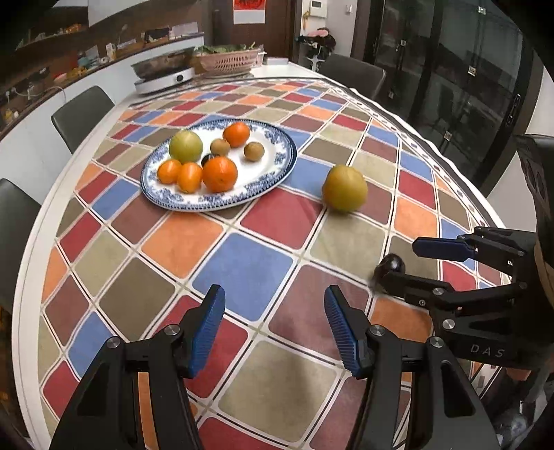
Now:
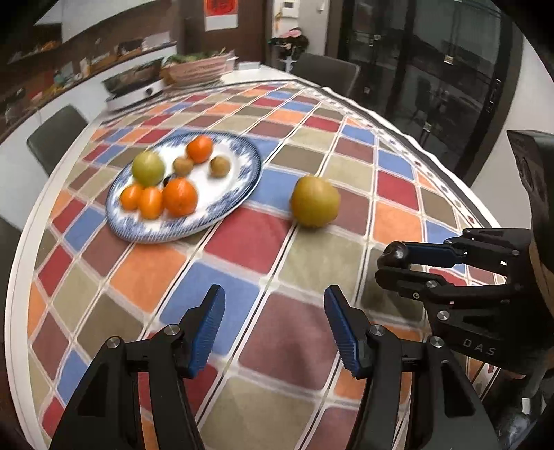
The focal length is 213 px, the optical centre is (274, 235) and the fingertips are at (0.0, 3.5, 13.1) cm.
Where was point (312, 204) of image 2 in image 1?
[344, 190]
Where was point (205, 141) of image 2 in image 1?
[243, 126]
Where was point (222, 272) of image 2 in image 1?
[257, 243]
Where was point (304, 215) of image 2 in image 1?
[335, 200]
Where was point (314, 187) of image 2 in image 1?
[346, 176]
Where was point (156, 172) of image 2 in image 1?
[196, 150]
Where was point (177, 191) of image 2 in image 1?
[219, 168]
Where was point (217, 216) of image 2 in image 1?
[254, 194]
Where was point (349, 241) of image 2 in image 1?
[373, 227]
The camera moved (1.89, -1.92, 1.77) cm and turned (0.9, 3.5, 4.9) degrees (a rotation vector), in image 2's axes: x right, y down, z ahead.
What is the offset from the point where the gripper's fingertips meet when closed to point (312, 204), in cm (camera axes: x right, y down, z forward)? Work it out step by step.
Same point in image 1: (344, 190)
Lens distortion: too large to triangulate
Estimated depth ≈ 18.4 cm
Right of the camera = (x − centre x) × depth / focal length = (312 − 274) × 18.4 / 213 = 3.3 cm
Down from the camera = (y − centre y) × depth / focal length = (204 − 235) × 18.4 / 213 = -2.7 cm
Offset = (right, down, depth) − fingertips = (3.3, -2.7, 18.4) − (0.0, 3.5, 13.1) = (3.3, -6.2, 5.3) cm
Between the fingers? no
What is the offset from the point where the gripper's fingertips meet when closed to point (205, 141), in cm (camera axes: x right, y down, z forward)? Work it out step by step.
Same point in image 1: (243, 126)
Lens distortion: too large to triangulate
Estimated depth ≈ 25.7 cm
Right of the camera ≈ -9.3 cm
Down from the camera ≈ -12.7 cm
Offset = (right, down, depth) − fingertips = (-9.3, -12.7, 25.7) − (0.0, 3.5, 13.1) = (-9.3, -16.2, 12.6) cm
Between the fingers? no
